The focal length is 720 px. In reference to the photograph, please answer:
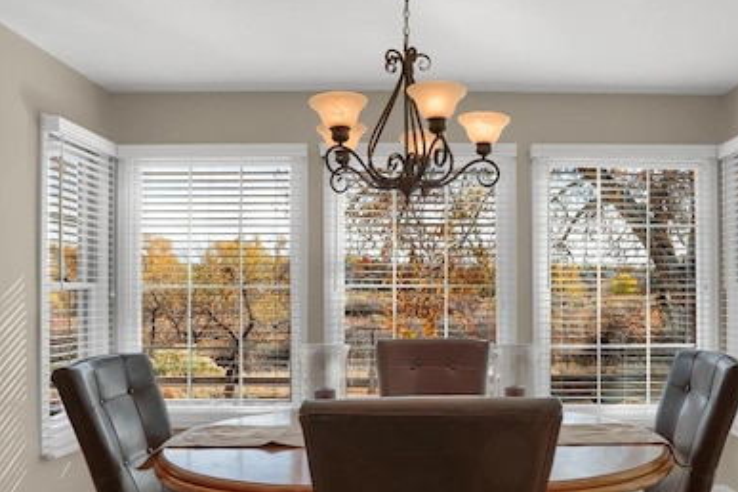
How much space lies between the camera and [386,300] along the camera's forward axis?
4412 millimetres

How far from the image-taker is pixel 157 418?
273 cm

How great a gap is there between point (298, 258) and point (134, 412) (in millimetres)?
2000

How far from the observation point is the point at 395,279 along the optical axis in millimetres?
4417

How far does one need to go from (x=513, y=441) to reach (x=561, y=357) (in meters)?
3.04

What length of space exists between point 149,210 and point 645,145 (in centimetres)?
306

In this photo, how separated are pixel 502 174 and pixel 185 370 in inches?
89.6

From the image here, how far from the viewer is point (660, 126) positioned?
4343 millimetres

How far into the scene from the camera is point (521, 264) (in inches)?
171

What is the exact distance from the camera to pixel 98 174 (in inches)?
175

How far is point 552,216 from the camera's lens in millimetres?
4353

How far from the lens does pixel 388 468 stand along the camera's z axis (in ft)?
4.74

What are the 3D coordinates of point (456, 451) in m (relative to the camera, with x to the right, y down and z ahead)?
(0.18, 0.41, 1.41)

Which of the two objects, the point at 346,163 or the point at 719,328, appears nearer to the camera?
the point at 346,163

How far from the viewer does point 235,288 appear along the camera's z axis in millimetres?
4533

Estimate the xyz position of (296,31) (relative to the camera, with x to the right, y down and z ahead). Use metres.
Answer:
(-0.33, -1.01, 3.53)

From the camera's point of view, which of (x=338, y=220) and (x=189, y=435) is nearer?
(x=189, y=435)

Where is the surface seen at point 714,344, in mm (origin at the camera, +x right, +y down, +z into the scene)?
(2122, 601, 4203)

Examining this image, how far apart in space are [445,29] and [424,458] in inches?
97.5

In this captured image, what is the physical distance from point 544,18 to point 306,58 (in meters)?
1.30

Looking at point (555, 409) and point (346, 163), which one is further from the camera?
point (346, 163)

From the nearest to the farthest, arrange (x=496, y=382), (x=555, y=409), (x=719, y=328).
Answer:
(x=555, y=409) < (x=496, y=382) < (x=719, y=328)

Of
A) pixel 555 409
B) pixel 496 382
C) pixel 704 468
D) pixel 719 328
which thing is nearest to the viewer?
pixel 555 409
